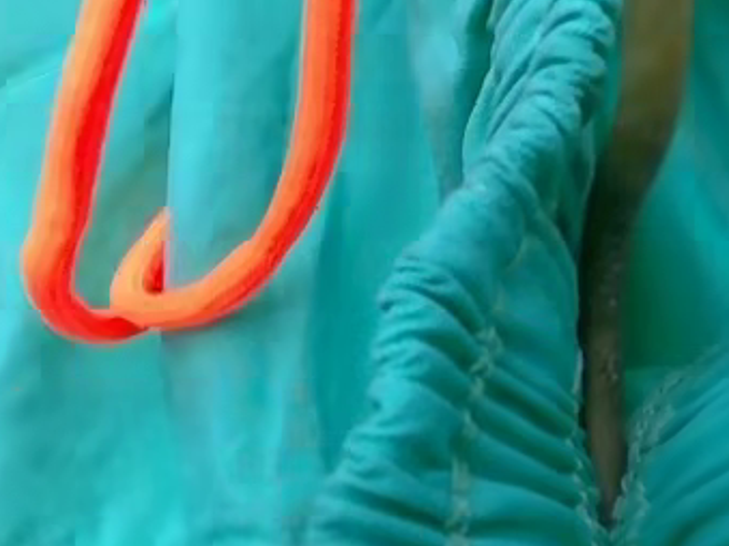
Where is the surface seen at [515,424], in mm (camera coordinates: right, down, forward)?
(12, 12, 67)

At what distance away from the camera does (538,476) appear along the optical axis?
67 millimetres

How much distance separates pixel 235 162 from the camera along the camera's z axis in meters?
0.120

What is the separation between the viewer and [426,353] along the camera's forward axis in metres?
0.064

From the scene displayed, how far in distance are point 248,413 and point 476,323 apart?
59mm

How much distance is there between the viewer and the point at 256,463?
11.8cm

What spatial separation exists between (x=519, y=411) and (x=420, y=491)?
0.010 m

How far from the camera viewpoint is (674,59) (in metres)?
0.080

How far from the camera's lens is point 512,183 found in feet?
0.222

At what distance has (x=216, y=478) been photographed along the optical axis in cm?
12.1

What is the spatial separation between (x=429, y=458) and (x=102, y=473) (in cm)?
8.6

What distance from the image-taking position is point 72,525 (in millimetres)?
136

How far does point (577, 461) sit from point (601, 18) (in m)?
0.039

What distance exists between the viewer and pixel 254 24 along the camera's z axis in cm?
12.2

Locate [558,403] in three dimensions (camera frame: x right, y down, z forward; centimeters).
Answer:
(1.6, 1.1, 6.9)

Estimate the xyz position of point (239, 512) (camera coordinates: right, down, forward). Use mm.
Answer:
(-17, 34, 119)
